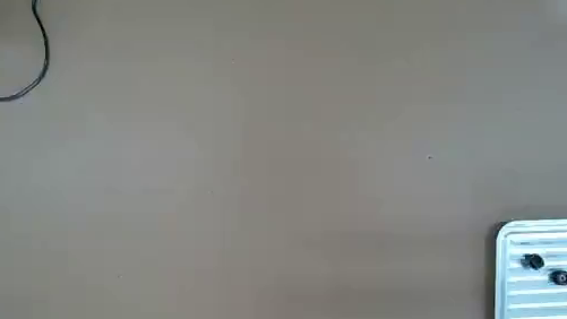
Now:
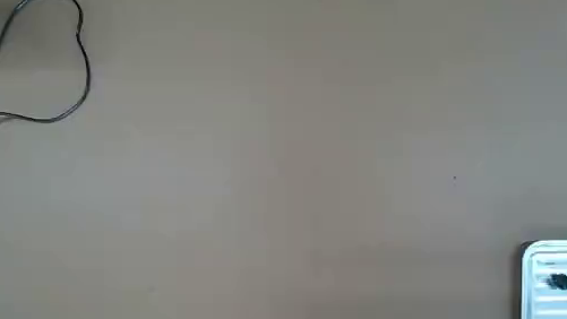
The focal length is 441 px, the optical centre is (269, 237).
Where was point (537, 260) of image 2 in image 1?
[510, 241]
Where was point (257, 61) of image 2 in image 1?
[226, 36]
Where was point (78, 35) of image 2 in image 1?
[34, 7]
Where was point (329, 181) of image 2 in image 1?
[302, 162]
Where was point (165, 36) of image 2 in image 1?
[128, 9]
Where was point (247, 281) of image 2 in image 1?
[218, 265]
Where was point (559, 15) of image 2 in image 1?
out of view
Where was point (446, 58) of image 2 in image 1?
[421, 34]
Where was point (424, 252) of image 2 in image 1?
[399, 234]
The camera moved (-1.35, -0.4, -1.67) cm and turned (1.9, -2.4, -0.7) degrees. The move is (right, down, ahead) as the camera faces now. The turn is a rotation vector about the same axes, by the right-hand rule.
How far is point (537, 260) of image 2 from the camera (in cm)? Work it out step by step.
Match in image 1: (510, 241)
Lens distortion: small
With the camera's turn undone = (510, 241) rotated by (-1.9, 2.4, 0.7) degrees = (535, 259)
Shift in x = 535 - 537 = -2 px, too small to triangulate
Estimated depth ≈ 61.6 cm
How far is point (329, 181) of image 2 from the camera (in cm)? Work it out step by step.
Match in image 1: (302, 162)
Lens distortion: small
With the camera's turn undone = (302, 162) rotated by (-1.9, 2.4, 0.7) degrees = (321, 177)
Shift in x = 321 - 329 = -8 px, too small to triangulate
Estimated depth ≈ 61.2 cm
